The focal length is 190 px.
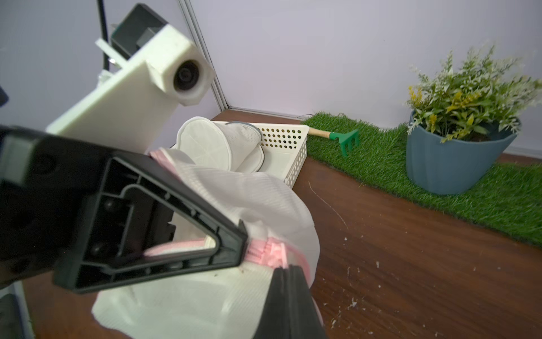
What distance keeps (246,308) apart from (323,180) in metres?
0.369

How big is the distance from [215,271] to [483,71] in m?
0.413

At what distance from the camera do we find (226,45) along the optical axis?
0.680 m

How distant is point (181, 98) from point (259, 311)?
132 millimetres

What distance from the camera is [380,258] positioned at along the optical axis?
0.992 feet

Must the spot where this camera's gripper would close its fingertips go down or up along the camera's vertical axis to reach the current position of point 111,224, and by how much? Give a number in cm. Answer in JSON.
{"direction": "up", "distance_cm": 2.4}

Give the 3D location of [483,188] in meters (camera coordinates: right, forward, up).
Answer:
(0.360, 0.334, -0.029)

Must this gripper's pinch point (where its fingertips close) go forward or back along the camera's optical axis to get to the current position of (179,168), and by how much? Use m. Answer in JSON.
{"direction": "forward", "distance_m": 0.021}

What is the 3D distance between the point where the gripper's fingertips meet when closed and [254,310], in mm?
27

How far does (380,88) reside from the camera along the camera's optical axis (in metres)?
0.482

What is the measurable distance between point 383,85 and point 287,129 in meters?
0.260

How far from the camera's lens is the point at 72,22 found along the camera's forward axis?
1.588 feet

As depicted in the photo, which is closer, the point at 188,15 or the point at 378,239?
the point at 378,239

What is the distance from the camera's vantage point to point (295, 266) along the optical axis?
0.092m

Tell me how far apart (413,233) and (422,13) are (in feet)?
1.264

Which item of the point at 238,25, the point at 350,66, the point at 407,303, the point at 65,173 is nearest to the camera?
the point at 65,173

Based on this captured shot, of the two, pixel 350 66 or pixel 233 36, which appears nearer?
pixel 350 66

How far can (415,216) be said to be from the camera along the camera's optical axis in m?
0.341

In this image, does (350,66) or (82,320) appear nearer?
(82,320)

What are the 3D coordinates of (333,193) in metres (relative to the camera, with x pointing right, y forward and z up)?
(0.118, 0.417, -0.046)

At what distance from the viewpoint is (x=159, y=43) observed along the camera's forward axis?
0.112 metres

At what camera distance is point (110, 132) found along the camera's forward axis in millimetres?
109

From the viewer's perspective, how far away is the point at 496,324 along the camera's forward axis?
22.3 cm

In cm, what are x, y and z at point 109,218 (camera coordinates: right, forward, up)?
(-9.1, 10.1, -2.4)

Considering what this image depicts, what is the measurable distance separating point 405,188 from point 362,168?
0.093 meters

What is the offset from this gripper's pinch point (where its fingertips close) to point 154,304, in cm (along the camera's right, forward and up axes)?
(-7.4, 1.4, -2.1)

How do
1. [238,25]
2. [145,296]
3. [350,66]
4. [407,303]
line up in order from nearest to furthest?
[145,296]
[407,303]
[350,66]
[238,25]
